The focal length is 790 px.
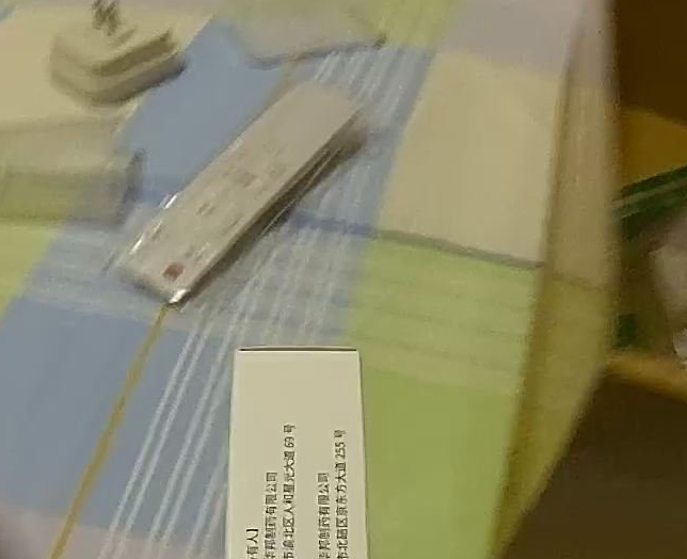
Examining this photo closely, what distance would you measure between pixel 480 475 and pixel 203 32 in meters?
0.334

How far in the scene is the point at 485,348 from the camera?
32.9cm

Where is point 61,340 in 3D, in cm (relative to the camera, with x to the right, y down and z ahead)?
(-11.6, 2.3, 31.6)

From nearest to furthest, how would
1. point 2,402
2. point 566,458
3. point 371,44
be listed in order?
point 566,458
point 2,402
point 371,44

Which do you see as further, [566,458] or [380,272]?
[380,272]

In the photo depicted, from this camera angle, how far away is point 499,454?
29.3 cm

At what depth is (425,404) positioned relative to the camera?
0.307 metres

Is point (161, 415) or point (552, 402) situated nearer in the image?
point (552, 402)

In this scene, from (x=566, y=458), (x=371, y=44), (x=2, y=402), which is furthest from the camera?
(x=371, y=44)

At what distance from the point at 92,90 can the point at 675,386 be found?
357 millimetres

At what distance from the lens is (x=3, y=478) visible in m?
0.270

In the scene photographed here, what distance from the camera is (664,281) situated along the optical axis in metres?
0.273

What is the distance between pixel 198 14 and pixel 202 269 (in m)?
0.241

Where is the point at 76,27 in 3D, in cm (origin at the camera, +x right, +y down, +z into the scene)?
(-15.2, -15.3, 43.7)

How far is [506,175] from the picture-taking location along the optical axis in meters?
0.408

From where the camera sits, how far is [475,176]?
40.5 cm

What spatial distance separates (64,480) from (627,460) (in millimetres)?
195

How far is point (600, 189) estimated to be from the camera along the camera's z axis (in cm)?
21.2

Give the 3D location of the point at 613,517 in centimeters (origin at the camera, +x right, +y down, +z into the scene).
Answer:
(7.3, 6.1, 19.7)

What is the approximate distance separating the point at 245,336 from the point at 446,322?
0.084 m

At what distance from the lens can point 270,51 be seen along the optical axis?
1.545 ft

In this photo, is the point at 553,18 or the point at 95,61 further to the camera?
the point at 553,18

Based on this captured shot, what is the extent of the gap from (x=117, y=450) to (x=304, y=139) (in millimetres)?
179
